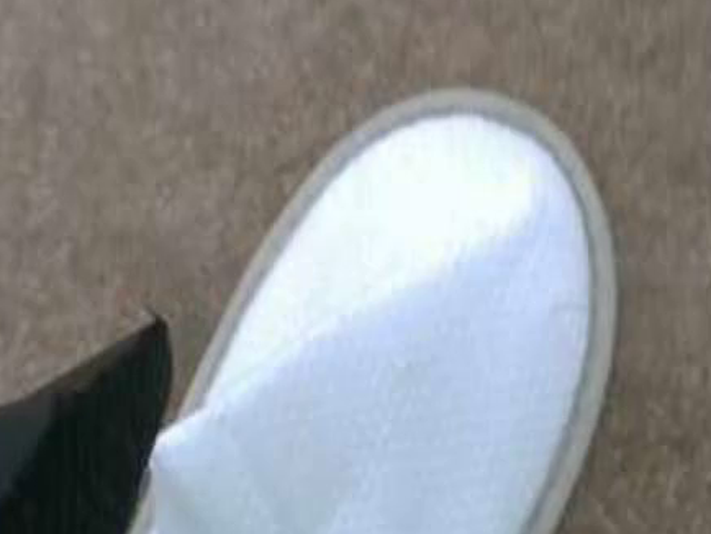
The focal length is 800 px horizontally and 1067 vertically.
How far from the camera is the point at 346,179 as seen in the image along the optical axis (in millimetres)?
237

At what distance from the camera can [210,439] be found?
197mm

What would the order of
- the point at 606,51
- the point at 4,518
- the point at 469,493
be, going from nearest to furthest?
the point at 4,518
the point at 469,493
the point at 606,51

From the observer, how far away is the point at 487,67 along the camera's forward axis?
0.249 m

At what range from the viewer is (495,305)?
0.678ft

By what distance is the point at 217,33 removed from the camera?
278 millimetres

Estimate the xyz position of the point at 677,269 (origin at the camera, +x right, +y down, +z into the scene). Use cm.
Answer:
(9.2, 0.0, 21.8)

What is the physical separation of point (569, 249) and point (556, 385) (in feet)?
0.093

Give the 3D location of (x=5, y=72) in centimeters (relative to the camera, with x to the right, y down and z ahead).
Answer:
(-12.2, -5.1, 29.6)

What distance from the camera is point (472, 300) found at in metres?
0.207

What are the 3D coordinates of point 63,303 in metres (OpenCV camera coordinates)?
(-0.093, 0.009, 0.264)

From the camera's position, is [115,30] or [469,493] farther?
[115,30]

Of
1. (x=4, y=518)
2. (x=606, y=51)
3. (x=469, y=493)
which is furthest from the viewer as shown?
(x=606, y=51)

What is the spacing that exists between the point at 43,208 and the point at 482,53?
5.93 inches

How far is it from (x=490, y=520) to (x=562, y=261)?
55mm

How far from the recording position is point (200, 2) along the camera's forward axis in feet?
0.928

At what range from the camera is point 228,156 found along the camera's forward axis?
264mm

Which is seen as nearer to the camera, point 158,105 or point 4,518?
point 4,518

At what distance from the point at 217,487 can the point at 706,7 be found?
178 millimetres

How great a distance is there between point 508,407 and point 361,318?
4.2cm

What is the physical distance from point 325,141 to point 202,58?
5.1cm

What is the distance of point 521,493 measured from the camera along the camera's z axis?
0.196m
